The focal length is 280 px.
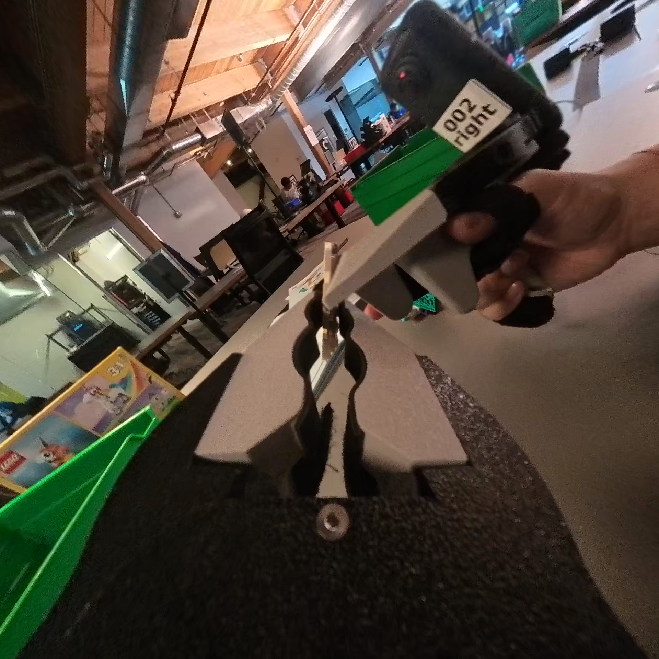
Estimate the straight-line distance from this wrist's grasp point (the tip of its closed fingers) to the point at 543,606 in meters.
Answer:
0.129

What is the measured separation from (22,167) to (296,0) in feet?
17.359

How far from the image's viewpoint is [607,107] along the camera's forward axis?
39.5 cm

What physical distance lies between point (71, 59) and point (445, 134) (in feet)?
13.355

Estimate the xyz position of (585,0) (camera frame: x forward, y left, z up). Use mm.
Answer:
(2466, -2285, 2937)

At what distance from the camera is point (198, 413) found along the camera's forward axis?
0.074m

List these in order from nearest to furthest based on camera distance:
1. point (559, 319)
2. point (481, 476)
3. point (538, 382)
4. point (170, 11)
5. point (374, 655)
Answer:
point (374, 655) < point (481, 476) < point (538, 382) < point (559, 319) < point (170, 11)

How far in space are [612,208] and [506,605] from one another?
19.3cm

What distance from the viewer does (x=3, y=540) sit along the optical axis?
259 millimetres

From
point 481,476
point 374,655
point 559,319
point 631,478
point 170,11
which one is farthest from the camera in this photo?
point 170,11

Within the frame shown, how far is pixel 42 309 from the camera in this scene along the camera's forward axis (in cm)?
474.7

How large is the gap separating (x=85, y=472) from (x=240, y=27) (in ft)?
21.671

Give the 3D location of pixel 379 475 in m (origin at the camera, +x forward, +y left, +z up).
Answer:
(0.072, -0.013, -0.038)

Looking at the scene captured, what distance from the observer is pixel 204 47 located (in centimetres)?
403.9

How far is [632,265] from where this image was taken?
7.43 inches

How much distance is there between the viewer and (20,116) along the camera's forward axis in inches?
124.78

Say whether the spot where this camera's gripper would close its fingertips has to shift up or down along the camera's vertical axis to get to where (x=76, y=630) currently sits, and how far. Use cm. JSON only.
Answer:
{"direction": "down", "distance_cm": 5.9}

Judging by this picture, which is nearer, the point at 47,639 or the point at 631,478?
the point at 47,639

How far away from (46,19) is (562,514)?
409.7cm

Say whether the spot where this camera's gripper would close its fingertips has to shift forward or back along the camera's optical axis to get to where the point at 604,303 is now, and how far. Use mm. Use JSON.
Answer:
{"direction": "forward", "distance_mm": 26}

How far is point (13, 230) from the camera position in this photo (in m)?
3.779

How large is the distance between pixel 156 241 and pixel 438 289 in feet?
17.882

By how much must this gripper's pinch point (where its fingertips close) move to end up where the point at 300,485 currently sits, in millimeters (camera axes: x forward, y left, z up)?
(50, 21, -129)

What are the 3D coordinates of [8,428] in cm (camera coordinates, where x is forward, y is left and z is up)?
(422.2, 490.3, -150.7)

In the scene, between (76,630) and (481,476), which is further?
(481,476)

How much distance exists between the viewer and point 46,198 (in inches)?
159.99
